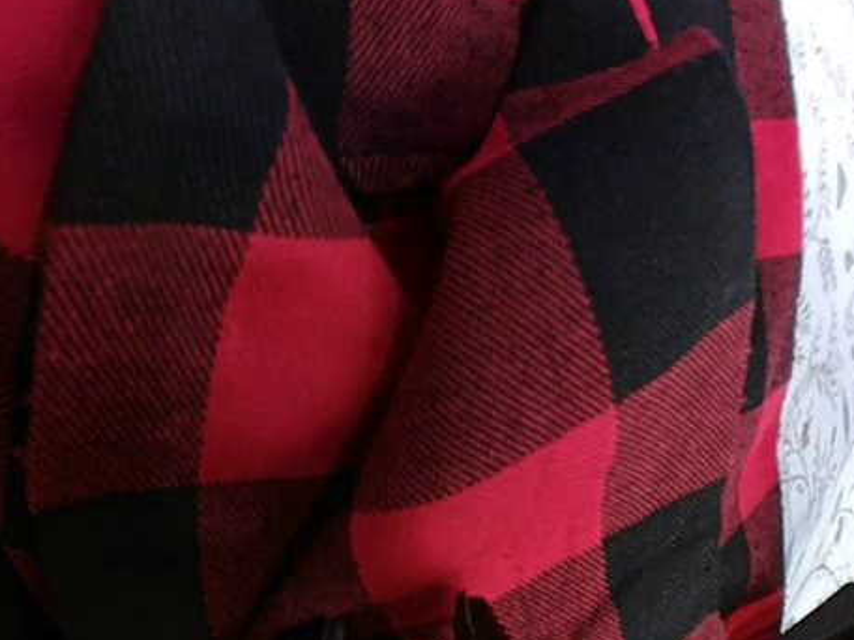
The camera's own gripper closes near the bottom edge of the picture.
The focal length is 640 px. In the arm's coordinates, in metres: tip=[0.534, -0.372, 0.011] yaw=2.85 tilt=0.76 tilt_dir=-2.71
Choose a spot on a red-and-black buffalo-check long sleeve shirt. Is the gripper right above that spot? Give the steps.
Red-and-black buffalo-check long sleeve shirt: pixel (304, 231)
Where the gripper would land: (399, 621)
Offset right in the picture ≈ -0.019 m
Offset up in the picture ≈ 0.060 m
Picture right, in the arm's axes = (cos(yaw), sin(yaw)) = (cos(2.85), sin(2.85)) = (-0.958, 0.287)
Picture up, in the arm's axes = (-sin(yaw), cos(yaw)) = (-0.287, -0.958)
Move = offset right × picture right + offset up × picture up = -0.019 × (-0.958, 0.287) + 0.060 × (-0.287, -0.958) = (0.001, -0.063) m
New position = tip + move = (0.534, -0.372) + (0.001, -0.063) = (0.535, -0.435) m
Length of the move = √(0.001² + (-0.063)²) = 0.063 m
Lined up (within 0.02 m)? 0.063 ≥ 0.02, so no
